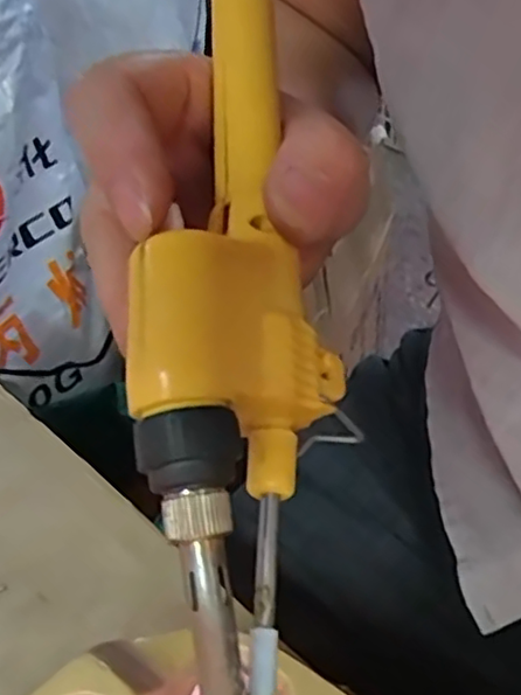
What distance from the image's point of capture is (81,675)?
178 millimetres

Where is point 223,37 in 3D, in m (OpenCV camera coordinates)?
(-0.009, -0.077, 0.187)

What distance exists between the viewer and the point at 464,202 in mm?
220

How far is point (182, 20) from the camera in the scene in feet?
7.954

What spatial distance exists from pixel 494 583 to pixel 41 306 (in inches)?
25.13

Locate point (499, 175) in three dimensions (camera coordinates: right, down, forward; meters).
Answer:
(0.069, -0.049, 0.209)

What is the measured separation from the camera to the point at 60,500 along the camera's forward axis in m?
0.292

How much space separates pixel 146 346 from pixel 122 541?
0.161 m

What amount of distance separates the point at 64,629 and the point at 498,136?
0.211m

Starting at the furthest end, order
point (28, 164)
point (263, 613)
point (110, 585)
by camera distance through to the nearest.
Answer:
point (28, 164)
point (110, 585)
point (263, 613)

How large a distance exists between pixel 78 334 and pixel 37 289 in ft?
0.268

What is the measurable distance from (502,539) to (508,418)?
6.0cm

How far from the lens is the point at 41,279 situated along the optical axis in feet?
2.631

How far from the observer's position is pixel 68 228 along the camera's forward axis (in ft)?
2.655

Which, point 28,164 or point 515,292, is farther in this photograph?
point 28,164

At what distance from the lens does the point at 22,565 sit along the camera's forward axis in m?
0.269

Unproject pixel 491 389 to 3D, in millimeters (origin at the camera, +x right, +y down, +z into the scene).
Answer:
(81, 15, 253)

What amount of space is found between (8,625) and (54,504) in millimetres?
52

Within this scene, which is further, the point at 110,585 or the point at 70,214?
the point at 70,214

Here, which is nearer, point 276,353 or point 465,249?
point 276,353

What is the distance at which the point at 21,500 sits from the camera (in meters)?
0.297

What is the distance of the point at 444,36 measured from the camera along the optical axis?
0.225 meters

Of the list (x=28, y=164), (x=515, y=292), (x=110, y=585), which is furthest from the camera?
(x=28, y=164)
